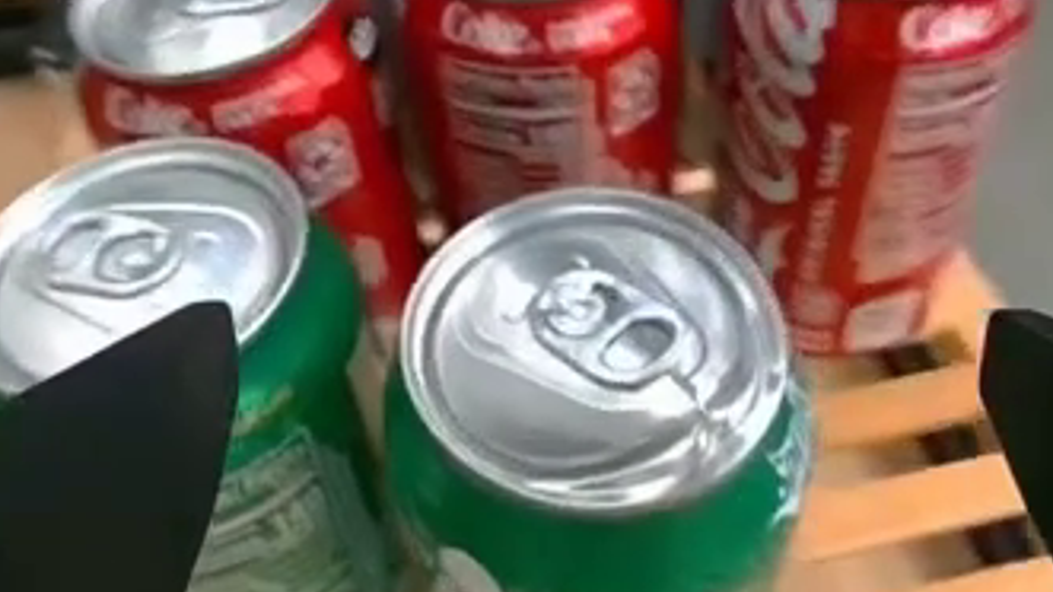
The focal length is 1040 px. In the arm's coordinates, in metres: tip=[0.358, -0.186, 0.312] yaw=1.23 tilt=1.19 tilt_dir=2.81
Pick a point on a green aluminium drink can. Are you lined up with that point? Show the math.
Green aluminium drink can: pixel (599, 408)
Where the gripper would land if lowered vertically: (630, 498)
Error right in the picture ≈ -0.004 m
Error up in the picture ≈ 0.011 m
Picture right, in the arm's axes = (cos(yaw), sin(yaw)) = (cos(1.23), sin(1.23)) = (0.334, 0.942)
Picture up, in the arm's axes = (-sin(yaw), cos(yaw)) = (-0.942, 0.334)
Move = error right × picture right + error up × picture up = -0.004 × (0.334, 0.942) + 0.011 × (-0.942, 0.334) = (-0.012, 0.000) m
Goal = tip + move = (0.358, -0.186) + (-0.012, 0.000) = (0.346, -0.186) m
Length of the move = √((-0.012)² + 0.000²) = 0.012 m
Lined up (within 0.02 m)? 0.012 < 0.02, so yes
